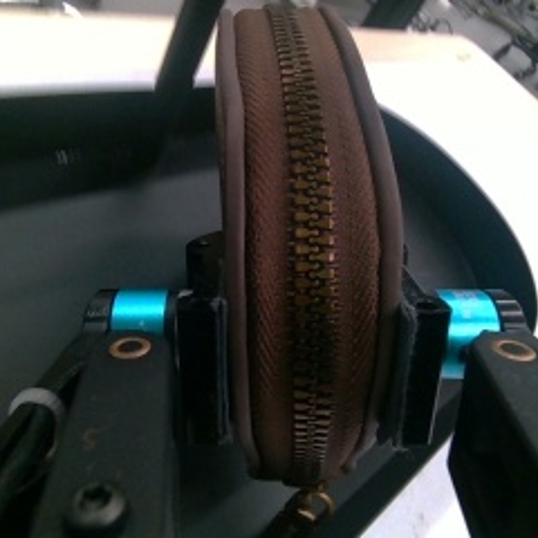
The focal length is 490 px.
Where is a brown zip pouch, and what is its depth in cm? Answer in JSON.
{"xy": [312, 232], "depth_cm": 7.8}
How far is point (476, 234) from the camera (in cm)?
24.5
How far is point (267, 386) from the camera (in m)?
0.08
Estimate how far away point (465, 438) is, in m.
0.08
